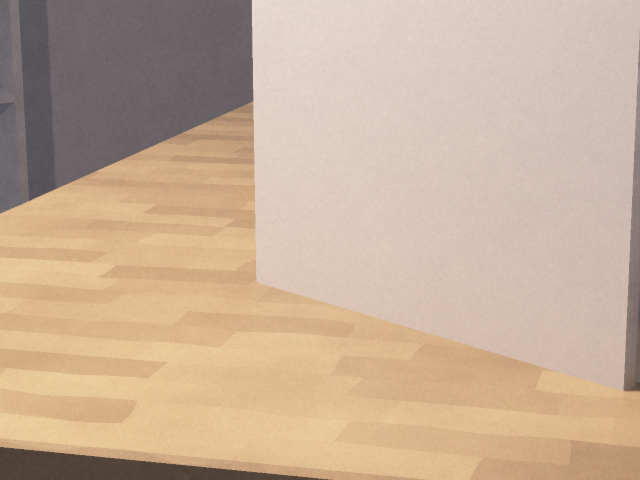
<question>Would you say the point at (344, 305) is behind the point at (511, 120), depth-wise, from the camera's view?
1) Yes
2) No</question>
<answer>1)</answer>
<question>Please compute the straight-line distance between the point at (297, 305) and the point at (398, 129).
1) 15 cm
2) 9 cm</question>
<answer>2)</answer>
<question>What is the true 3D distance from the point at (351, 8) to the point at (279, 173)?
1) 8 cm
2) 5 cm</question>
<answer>1)</answer>
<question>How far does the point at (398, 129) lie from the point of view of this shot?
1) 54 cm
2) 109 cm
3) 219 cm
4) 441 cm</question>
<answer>1)</answer>
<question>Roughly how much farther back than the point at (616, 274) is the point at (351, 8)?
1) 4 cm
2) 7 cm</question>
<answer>2)</answer>
